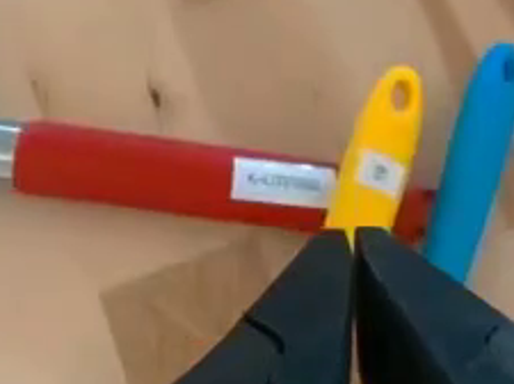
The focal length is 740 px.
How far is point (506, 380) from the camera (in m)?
0.062
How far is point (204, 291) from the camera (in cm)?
20.9
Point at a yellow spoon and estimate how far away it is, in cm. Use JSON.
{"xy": [375, 156], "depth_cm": 19.3}
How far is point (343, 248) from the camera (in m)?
0.095
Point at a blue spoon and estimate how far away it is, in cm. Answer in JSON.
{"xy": [464, 161], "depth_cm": 20.7}
